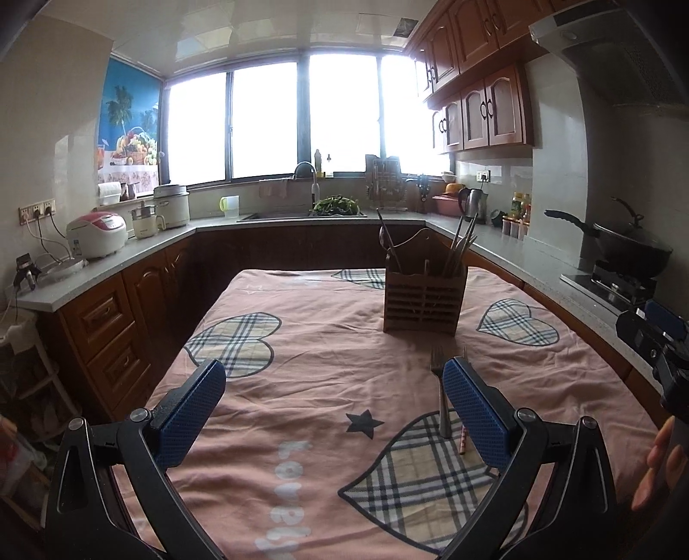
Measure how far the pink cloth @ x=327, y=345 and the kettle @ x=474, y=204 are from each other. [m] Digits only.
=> 1.511
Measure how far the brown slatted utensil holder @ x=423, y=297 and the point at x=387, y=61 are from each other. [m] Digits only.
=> 2.405
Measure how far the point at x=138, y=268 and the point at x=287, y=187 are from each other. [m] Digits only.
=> 1.287
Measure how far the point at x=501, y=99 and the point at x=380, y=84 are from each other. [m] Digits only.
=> 1.308
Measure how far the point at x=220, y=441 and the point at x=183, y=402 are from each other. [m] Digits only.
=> 0.239
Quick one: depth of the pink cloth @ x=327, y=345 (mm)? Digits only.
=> 442
